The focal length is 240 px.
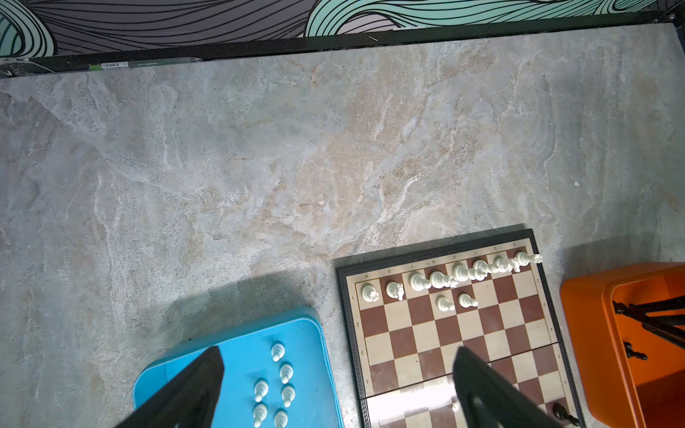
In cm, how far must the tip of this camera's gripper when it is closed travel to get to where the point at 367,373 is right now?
23.4

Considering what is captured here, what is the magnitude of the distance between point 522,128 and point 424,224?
22.7 centimetres

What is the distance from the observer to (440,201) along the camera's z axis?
350mm

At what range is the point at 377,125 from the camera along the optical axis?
0.355 meters

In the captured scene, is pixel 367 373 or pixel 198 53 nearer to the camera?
pixel 367 373

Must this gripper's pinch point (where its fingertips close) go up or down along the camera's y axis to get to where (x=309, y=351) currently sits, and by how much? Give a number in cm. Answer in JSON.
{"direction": "down", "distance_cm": 10.1}

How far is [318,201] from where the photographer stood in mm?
329

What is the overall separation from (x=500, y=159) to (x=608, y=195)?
7.50 inches

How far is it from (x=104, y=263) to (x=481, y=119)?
54.9 cm

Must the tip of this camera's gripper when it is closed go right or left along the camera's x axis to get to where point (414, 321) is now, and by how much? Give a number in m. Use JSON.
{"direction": "right", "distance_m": 0.098}

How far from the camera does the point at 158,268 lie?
29.5 cm

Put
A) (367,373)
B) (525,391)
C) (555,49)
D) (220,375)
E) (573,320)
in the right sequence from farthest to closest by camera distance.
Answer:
(555,49)
(573,320)
(525,391)
(367,373)
(220,375)

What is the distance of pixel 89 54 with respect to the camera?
33.6cm

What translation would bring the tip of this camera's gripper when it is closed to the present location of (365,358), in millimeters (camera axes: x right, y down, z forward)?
(34, 106, 199)

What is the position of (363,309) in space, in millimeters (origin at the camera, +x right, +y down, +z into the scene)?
(32, 104, 300)

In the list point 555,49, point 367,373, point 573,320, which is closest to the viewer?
point 367,373

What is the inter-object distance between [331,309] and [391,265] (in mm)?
94

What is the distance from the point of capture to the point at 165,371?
0.907ft

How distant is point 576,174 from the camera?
1.260 feet

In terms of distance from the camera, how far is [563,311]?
0.349m

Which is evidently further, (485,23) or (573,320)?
(485,23)

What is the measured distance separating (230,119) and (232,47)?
0.119 m

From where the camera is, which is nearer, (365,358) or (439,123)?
(365,358)

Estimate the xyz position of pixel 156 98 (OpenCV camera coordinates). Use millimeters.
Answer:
(-242, -152, 322)

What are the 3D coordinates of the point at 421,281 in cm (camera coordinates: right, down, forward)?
(10.1, 7.0, 29.2)

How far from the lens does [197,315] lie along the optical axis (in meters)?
0.293

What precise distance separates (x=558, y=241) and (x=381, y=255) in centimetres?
27.7
